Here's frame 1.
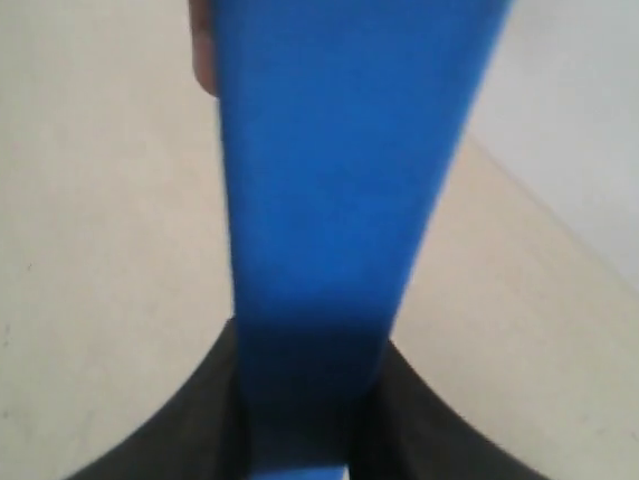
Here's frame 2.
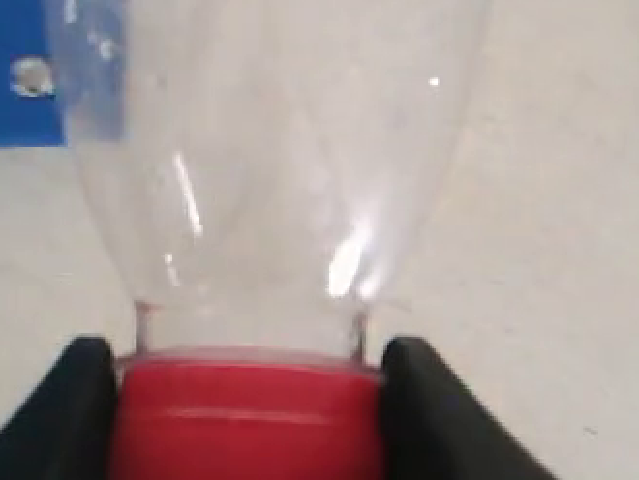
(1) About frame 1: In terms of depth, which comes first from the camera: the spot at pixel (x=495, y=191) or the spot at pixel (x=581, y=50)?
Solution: The spot at pixel (x=581, y=50).
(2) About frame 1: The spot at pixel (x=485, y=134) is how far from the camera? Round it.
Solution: Approximately 0.61 metres.
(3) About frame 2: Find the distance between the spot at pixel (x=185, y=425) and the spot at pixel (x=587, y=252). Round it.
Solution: Approximately 0.16 metres.
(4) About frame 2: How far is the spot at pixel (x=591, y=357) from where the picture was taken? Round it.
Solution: Approximately 0.24 metres.
